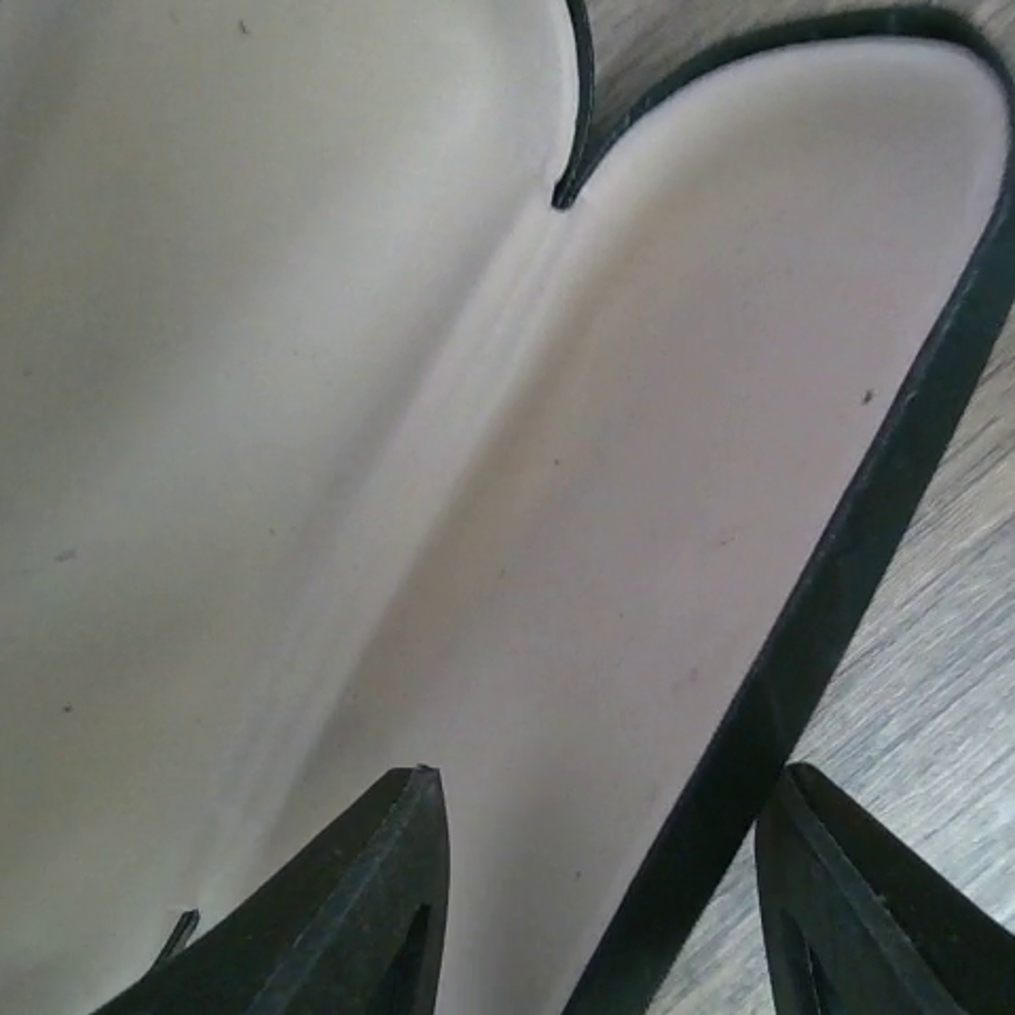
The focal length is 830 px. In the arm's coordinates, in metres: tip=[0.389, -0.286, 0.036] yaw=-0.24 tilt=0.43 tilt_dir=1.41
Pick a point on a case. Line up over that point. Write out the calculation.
Case: pixel (385, 417)
Where the gripper would land: (603, 816)
Error right in the image ~ -0.031 m
Error up in the image ~ 0.049 m
Image right, in the arm's axes = (cos(yaw), sin(yaw)) = (cos(-0.24), sin(-0.24)) = (0.971, -0.238)
Image up, in the arm's axes = (-sin(yaw), cos(yaw)) = (0.238, 0.971)
Move = error right * image right + error up * image up = -0.031 * (0.971, -0.238) + 0.049 * (0.238, 0.971) = (-0.018, 0.055) m
New position = tip + move = (0.389, -0.286) + (-0.018, 0.055) = (0.371, -0.231) m
Distance to move = sqrt((-0.018)**2 + 0.055**2) = 0.058 m
Lined up before the move (within 0.02 m)? 0.058 >= 0.02, so no
